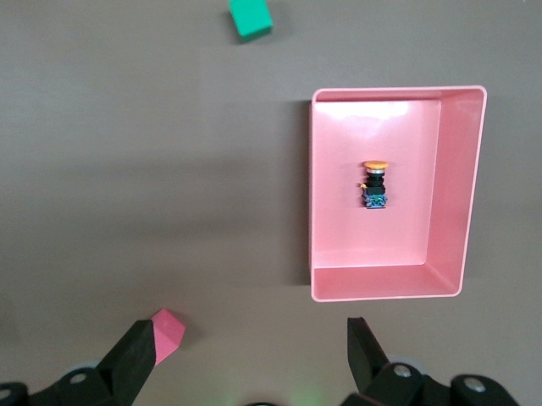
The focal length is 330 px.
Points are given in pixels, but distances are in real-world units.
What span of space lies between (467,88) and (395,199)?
21.0cm

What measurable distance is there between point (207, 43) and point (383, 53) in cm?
28.2

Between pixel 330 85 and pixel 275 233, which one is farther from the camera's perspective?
pixel 275 233

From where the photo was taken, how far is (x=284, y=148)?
55.9cm

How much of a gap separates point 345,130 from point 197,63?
26.5 centimetres

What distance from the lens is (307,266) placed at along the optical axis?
0.613 m

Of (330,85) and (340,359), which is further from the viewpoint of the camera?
(340,359)

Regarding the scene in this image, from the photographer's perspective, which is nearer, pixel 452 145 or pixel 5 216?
pixel 452 145

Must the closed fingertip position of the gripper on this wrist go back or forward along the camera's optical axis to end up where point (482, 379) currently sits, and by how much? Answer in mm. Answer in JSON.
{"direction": "back", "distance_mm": 69}

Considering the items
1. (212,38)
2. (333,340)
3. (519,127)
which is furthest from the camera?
(333,340)

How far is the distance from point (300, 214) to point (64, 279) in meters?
0.456

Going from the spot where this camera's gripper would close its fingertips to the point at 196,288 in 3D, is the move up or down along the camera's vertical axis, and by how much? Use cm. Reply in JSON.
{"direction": "down", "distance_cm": 9.9}

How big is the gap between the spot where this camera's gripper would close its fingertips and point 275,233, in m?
0.432

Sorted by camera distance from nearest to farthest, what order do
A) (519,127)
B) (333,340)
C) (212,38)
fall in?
1. (212,38)
2. (519,127)
3. (333,340)

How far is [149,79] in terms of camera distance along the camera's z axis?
1.724ft

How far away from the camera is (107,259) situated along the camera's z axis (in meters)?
0.601

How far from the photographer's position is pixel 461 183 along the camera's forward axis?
1.660ft

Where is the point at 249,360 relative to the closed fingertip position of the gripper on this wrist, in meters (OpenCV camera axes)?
(-0.037, 0.258, 0.499)

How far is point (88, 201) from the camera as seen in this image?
22.55 inches

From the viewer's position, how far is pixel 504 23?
1.689 ft

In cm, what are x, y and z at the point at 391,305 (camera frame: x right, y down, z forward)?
(23.2, 19.9, 63.8)

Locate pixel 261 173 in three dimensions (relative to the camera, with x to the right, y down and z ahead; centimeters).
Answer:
(-2.0, -5.3, 56.9)

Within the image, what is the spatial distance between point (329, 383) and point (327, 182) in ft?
1.405

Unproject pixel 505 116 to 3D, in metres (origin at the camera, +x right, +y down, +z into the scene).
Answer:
(0.394, -0.150, 0.551)

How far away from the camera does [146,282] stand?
613 mm

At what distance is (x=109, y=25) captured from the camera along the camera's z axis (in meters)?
0.504

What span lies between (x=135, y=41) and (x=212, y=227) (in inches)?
12.88
